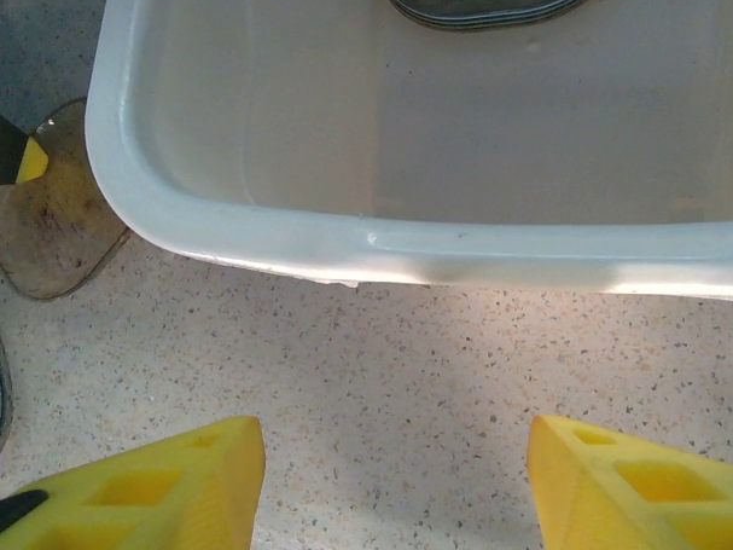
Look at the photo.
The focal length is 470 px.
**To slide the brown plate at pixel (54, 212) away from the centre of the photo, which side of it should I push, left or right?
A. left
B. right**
B

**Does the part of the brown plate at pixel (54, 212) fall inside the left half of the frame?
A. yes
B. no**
A

